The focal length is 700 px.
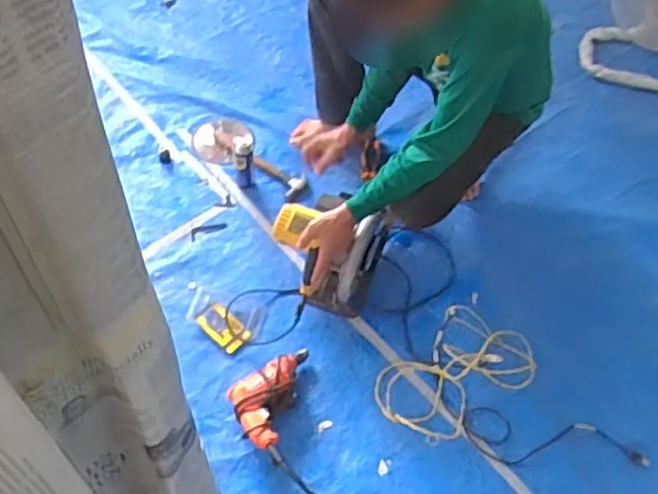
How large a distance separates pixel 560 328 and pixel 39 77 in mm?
1558

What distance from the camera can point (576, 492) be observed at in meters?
1.423

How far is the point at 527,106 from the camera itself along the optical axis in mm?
1557

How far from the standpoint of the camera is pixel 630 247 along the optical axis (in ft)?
5.827

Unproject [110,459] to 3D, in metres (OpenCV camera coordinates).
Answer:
(-0.159, 0.154, 0.506)

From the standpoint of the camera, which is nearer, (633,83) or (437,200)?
(437,200)

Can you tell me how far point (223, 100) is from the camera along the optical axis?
1.954 m

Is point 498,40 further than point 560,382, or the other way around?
point 560,382

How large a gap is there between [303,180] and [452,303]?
495mm

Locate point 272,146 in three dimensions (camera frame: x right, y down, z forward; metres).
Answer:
(-0.152, -0.273, 1.891)

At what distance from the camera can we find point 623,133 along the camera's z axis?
198.9cm

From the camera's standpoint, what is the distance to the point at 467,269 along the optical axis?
1.715 meters

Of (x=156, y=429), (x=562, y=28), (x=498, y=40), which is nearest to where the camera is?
(x=156, y=429)

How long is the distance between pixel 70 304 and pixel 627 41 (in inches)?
82.68

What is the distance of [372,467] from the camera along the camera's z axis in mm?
1426

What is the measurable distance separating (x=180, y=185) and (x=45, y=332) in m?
1.447

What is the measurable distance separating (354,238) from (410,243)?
0.882 feet

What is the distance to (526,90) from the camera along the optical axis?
4.907 feet

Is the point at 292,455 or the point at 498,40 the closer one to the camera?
the point at 498,40

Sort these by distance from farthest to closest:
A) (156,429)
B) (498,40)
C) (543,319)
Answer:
(543,319)
(498,40)
(156,429)

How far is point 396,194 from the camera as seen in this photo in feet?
4.729

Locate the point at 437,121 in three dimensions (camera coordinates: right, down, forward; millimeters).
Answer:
(216, -250, 1394)

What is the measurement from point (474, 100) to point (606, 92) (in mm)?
951
